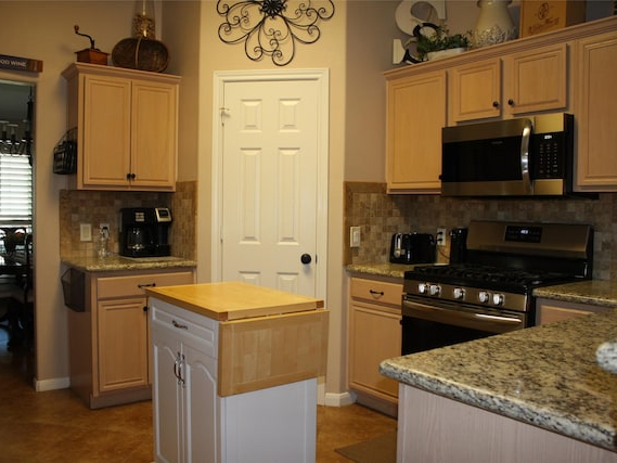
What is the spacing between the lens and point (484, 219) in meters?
3.67

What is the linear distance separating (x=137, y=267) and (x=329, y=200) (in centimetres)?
132

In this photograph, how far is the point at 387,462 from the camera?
2948mm

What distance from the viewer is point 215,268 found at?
12.8ft

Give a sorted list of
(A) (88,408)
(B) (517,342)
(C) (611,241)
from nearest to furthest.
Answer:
(B) (517,342), (C) (611,241), (A) (88,408)

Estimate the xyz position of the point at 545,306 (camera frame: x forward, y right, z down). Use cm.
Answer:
(268, 111, 35)

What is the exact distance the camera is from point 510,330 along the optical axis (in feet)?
9.08

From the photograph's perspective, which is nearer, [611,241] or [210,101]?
[611,241]

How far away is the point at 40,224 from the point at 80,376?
1075mm

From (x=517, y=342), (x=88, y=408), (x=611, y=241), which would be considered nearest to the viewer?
(x=517, y=342)

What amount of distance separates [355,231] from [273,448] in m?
1.91

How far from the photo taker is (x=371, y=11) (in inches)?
150

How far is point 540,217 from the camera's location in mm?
3374

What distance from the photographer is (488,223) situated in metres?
3.59

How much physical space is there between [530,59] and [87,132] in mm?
2752

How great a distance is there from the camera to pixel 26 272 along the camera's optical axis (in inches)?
194

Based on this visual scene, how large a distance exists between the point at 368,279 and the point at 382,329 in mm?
324

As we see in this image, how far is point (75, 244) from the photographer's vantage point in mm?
4046

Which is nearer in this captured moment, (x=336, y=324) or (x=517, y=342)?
(x=517, y=342)

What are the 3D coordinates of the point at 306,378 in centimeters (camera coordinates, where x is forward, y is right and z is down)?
(216, -1, 56)

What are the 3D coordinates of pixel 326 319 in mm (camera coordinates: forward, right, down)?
(2201, 71, 339)

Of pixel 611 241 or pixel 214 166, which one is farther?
pixel 214 166

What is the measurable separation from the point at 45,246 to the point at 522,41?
10.8 ft
